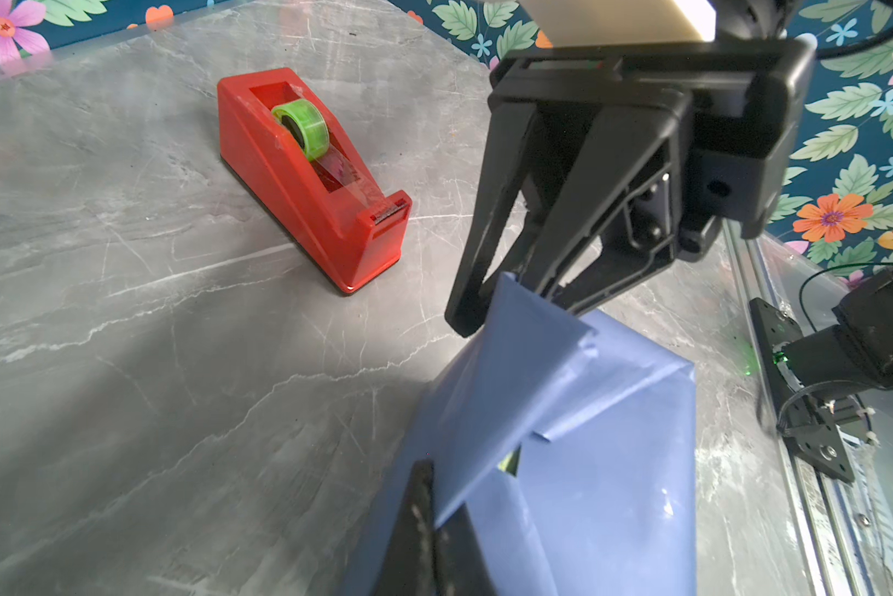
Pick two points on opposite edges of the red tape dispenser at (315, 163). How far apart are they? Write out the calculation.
Physical span ≈ 7.8 cm
Edge pixels: (267, 209), (347, 135)
Apparent span = √((347 - 267)² + (209 - 135)²) = 109 px
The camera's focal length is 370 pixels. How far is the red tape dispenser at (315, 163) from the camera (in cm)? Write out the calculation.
Depth = focal length × physical span / apparent span = 370 × 7.8 / 109 = 26.5 cm
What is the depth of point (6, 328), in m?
0.189
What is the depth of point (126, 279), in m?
0.223
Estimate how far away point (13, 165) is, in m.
0.233
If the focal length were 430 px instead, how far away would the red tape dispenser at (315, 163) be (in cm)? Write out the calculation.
Depth = focal length × physical span / apparent span = 430 × 7.8 / 109 = 30.8 cm
